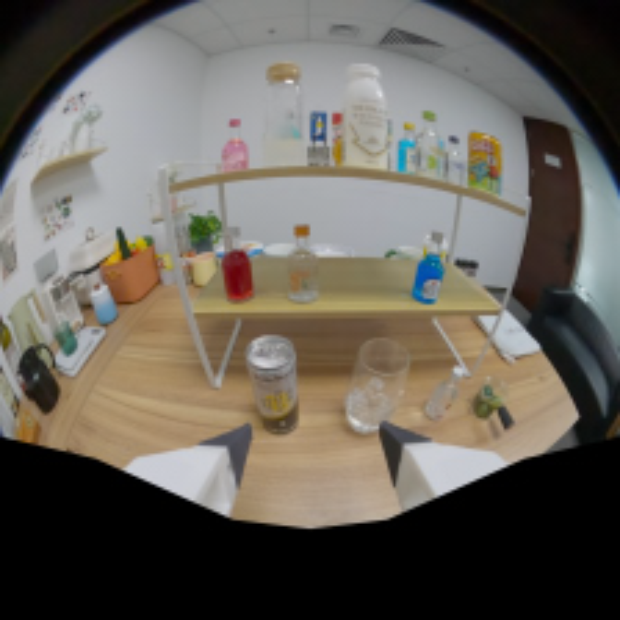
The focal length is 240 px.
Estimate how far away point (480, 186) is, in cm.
22.5
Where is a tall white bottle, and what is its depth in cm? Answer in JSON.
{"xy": [363, 137], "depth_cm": 20.0}
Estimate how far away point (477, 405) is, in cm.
31.1
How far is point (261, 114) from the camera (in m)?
1.44
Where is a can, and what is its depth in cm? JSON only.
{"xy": [269, 361], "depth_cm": 24.5}
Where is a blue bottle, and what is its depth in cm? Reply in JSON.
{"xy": [430, 275], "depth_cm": 29.1}
